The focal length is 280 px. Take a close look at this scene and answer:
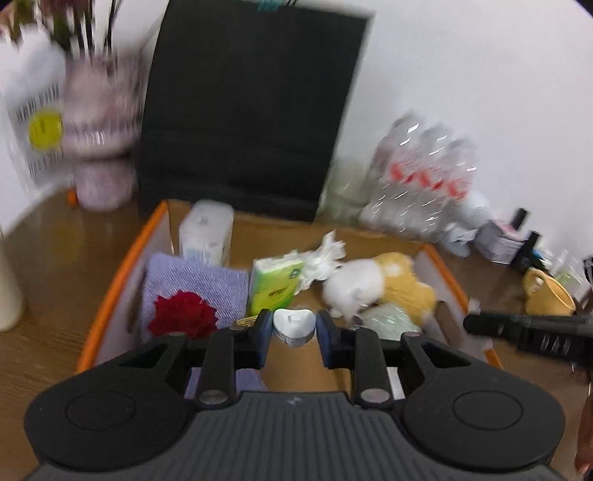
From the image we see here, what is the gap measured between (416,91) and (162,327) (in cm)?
48.0

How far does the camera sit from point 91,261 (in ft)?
0.868

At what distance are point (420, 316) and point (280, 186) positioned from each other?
23.0cm

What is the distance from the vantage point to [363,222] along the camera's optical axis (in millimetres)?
481

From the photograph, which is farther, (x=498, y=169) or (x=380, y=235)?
(x=498, y=169)

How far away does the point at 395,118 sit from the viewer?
408 mm

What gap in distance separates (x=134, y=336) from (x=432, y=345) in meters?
0.210

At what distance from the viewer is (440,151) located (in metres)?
0.415

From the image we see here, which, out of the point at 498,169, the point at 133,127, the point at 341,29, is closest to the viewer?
the point at 341,29

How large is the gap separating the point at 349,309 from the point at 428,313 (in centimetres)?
9.1

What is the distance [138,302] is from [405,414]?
21.9 centimetres

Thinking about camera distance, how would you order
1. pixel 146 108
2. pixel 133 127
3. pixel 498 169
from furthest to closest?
pixel 498 169
pixel 133 127
pixel 146 108

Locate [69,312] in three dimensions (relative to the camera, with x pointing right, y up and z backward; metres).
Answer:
(-0.227, -0.065, -0.203)

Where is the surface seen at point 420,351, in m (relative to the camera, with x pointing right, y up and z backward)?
(0.042, -0.034, -0.081)

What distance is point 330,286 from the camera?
28.0cm

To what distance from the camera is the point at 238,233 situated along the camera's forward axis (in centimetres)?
29.9

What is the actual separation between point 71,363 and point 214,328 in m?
0.142

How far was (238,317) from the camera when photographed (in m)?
0.246

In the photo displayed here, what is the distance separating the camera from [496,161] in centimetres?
45.4

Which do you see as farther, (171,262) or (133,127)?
(133,127)

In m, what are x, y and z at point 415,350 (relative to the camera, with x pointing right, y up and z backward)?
(0.040, -0.034, -0.082)

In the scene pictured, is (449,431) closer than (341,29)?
Yes

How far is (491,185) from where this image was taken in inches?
19.30
